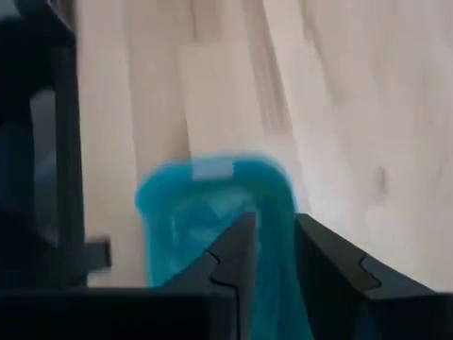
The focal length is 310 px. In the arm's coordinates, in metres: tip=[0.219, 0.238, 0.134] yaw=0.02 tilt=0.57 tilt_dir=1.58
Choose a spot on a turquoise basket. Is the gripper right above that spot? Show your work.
Turquoise basket: pixel (195, 195)
Going straight down, the gripper lands at: (260, 232)
Offset right in the picture ≈ -0.053 m
Offset up in the picture ≈ 0.030 m
Picture right, in the arm's axes = (cos(yaw), sin(yaw)) = (cos(0.02), sin(0.02)) = (1.000, 0.020)
Picture up, in the arm's axes = (-sin(yaw), cos(yaw)) = (-0.020, 1.000)
Move = offset right × picture right + offset up × picture up = -0.053 × (1.000, 0.020) + 0.030 × (-0.020, 1.000) = (-0.054, 0.029) m
Target = tip + move = (0.219, 0.238) + (-0.054, 0.029) = (0.165, 0.267) m
Distance to move = √((-0.054)² + 0.029²) = 0.061 m
Lined up (within 0.02 m)? 0.061 ≥ 0.02, so no
